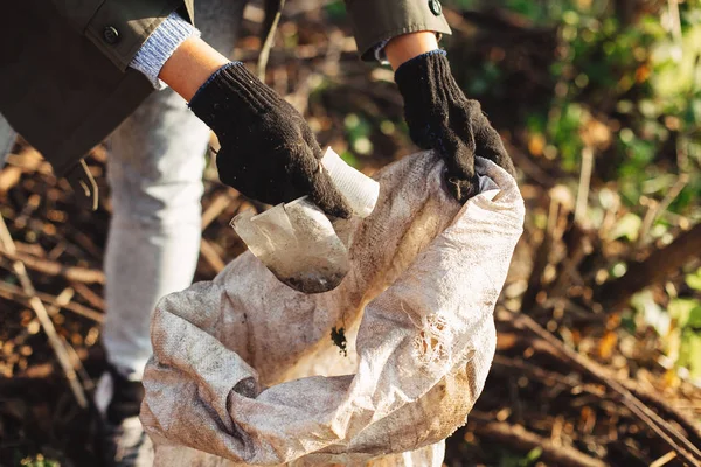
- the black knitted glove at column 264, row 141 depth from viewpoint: 906 millimeters
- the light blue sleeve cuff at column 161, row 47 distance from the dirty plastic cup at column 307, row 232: 228 millimeters
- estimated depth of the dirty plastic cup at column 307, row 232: 940 millimeters
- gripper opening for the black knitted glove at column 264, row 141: 97 millimeters
